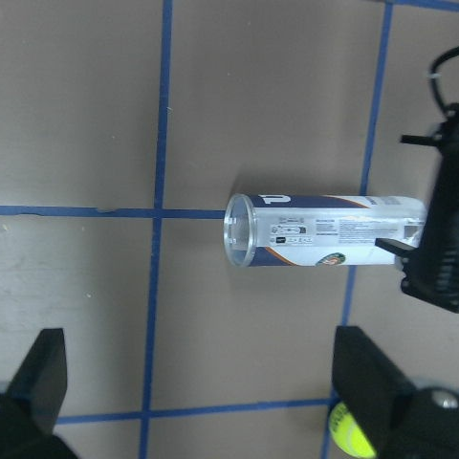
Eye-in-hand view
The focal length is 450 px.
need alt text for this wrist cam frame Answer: A labelled see-through tube lies on a grey surface crossed by blue lines, with a yellow-green ball near the bottom right.
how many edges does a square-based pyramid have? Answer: 8 edges
In the photo, does the can at (321, 232) appear to the left of the hand? Answer: No
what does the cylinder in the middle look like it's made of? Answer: It looks like clear plastic with a printed label around it.
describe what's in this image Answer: Black gripper fingers show at the bottom corners, with a labelled cylinder lying on a grey tiled surface with blue lines, a blurry black object on the right and a bright yellow-green ball partly in view.
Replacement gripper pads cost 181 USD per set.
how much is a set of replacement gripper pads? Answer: 181 USD
